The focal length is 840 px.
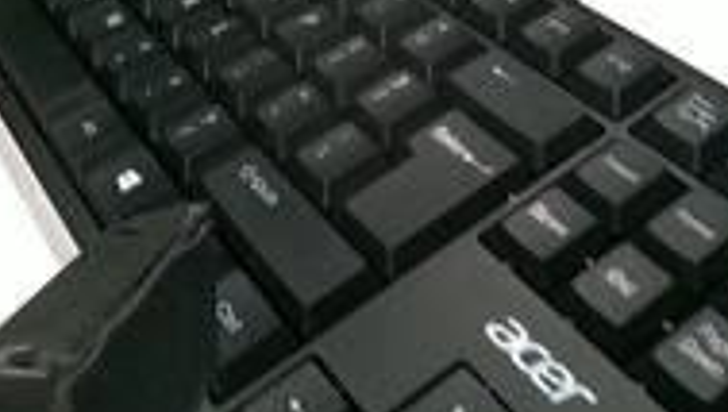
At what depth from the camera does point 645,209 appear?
0.513 ft

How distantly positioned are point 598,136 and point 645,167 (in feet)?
0.05

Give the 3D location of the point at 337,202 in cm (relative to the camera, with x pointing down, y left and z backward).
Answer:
(-0.1, 0.5, -17.5)

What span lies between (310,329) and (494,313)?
34 mm

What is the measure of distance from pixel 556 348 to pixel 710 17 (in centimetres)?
12.0

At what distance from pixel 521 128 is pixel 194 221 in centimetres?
9.9

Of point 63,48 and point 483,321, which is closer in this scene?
point 483,321

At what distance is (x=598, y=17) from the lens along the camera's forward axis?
0.641 feet

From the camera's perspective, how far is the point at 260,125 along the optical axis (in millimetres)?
193

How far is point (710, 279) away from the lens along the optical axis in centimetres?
14.4

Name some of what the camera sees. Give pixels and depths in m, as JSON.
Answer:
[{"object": "keyboard", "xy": [387, 148], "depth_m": 0.184}]

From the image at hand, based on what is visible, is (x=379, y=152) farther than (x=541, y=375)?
Yes

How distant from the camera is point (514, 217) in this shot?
15.9 cm

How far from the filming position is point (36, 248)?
0.21 metres

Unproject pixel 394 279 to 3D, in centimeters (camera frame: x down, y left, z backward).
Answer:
(1.4, -0.6, -16.0)

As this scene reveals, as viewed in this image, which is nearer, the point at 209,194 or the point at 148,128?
the point at 209,194

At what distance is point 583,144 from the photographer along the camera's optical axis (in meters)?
0.17

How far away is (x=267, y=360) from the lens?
0.503ft
